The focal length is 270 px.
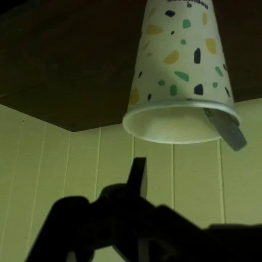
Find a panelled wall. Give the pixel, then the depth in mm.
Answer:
(190, 181), 435 mm

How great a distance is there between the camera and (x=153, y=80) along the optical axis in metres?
0.181

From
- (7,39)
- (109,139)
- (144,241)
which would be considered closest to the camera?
(144,241)

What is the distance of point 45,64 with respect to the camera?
34.0 centimetres

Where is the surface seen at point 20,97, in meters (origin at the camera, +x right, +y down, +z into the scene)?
(-0.164, -0.050, 0.433)

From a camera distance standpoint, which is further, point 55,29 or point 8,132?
point 8,132

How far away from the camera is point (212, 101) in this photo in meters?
0.166

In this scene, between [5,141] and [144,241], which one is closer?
[144,241]

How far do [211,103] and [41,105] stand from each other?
35.4 cm

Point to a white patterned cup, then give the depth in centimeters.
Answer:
[183,68], 17.7 centimeters

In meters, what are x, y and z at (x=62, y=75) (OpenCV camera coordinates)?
(-0.088, -0.072, 0.364)

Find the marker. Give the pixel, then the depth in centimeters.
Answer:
[230,133], 19.2 centimeters

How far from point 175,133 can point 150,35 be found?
8.8cm

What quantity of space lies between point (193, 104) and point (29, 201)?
568mm

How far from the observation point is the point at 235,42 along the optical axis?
27.5cm

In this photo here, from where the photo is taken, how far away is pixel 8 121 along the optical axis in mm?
766

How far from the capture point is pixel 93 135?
1.911ft

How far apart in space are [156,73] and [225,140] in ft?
0.241

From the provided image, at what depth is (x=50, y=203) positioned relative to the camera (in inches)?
23.60

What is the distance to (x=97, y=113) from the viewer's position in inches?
19.17
